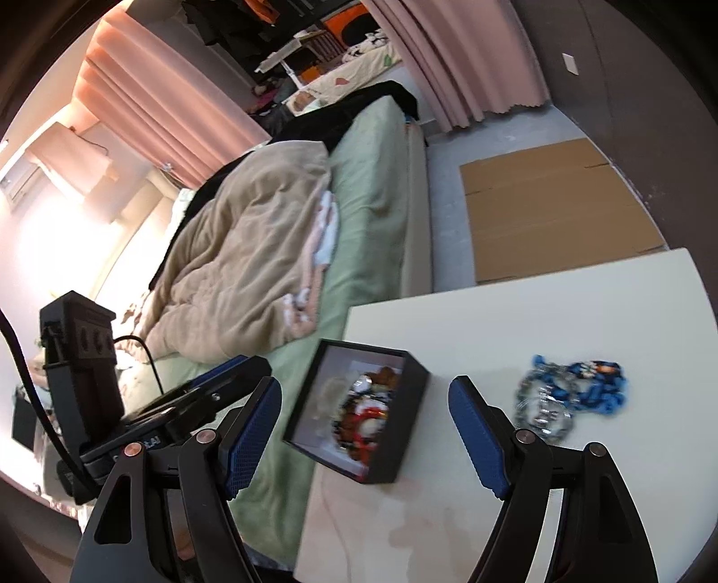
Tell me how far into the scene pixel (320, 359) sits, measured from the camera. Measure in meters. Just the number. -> 0.280
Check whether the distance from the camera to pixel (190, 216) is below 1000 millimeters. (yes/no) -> Yes
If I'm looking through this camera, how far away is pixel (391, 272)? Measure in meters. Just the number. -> 0.543
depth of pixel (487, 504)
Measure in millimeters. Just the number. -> 167
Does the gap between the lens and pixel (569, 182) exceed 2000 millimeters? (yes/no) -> No
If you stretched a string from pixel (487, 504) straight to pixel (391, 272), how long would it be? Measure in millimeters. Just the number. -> 443
